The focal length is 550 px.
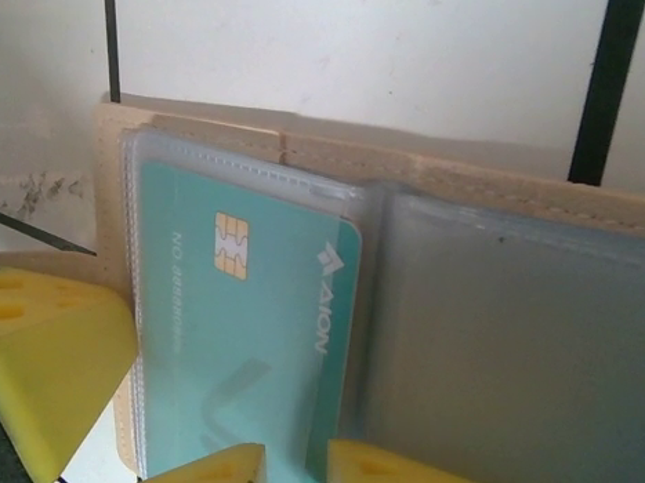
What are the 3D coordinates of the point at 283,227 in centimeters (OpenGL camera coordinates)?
(-0.7, 0.2, -9.3)

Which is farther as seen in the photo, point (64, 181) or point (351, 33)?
point (64, 181)

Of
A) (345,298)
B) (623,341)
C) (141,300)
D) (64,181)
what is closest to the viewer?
(623,341)

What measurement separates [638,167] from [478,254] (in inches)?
0.83

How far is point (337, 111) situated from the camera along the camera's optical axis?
0.296 feet

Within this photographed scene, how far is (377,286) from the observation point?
0.086m

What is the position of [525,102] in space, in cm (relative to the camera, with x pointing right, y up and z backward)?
(2.6, 1.8, -7.4)

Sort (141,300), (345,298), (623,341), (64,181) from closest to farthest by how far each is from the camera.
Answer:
1. (623,341)
2. (345,298)
3. (141,300)
4. (64,181)

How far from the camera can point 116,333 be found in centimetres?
12.1

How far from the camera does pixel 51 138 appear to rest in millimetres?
144

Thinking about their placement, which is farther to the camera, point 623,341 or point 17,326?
point 17,326

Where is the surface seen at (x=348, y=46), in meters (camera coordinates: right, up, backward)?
(0.004, 0.030, -0.087)

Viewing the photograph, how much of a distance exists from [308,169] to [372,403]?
0.134 feet

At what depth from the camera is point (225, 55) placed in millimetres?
102

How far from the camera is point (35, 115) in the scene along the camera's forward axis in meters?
0.146

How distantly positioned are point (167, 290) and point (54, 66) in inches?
2.65

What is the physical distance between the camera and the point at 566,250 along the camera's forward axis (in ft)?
0.224

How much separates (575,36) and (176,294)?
8.5cm

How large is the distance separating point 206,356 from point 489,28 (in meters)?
0.079

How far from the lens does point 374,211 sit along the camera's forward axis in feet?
0.272

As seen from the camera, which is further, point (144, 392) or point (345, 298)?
point (144, 392)

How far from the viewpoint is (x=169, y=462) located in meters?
0.130
